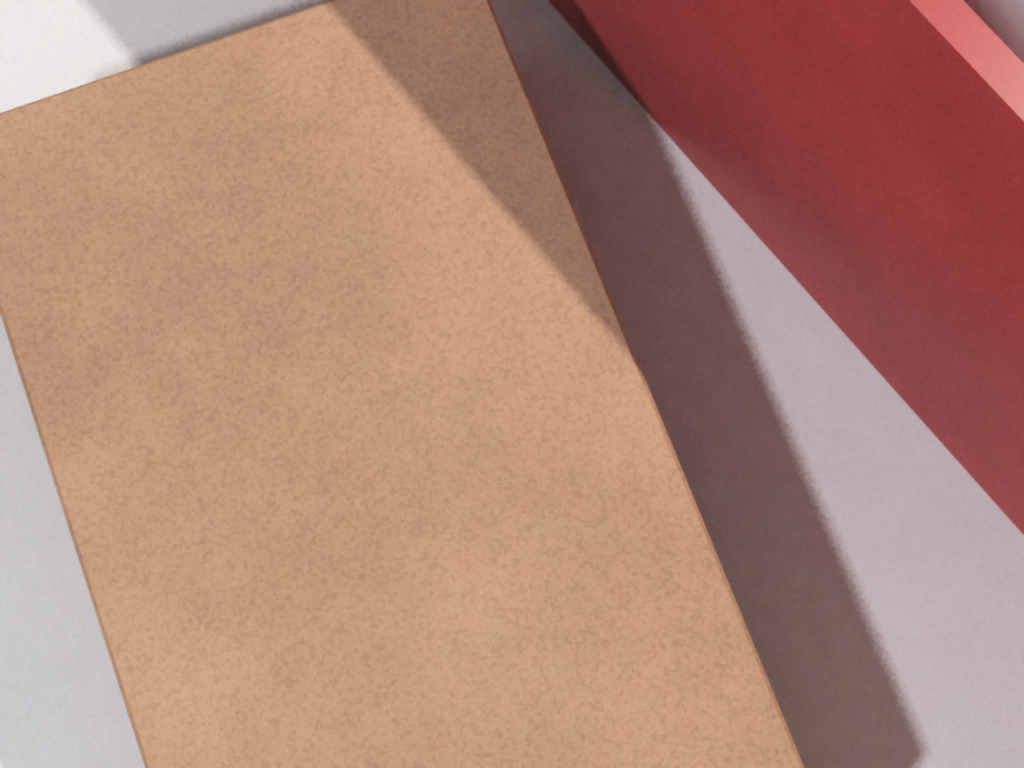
(1) Could you figure out which of the spot at <533, 714> and the spot at <4, 105> is farther away?
Solution: the spot at <4, 105>
(2) Give me the direct distance from the spot at <533, 714> to the spot at <288, 605>. Use cm. No need to be exact.
Solution: 5 centimeters
(3) How far back from the lens is the spot at <288, 605> in cm? No need to be exact.
Solution: 30 centimeters
(4) I wonder if the spot at <436, 598> is further away from the camera than the spot at <971, 100>. Answer yes or no.
Solution: yes
(5) Camera-to-spot at <810, 183> range in cm? No need to be exact.
Solution: 33 centimeters
(6) Can you measure the spot at <810, 183> to the spot at <4, 105> in cm? No need to be exact.
Solution: 17 centimeters
(7) Compute the norm of the vector from the spot at <436, 598> to the spot at <1021, 50>. Use cm. No need to be exact.
Solution: 15 centimeters
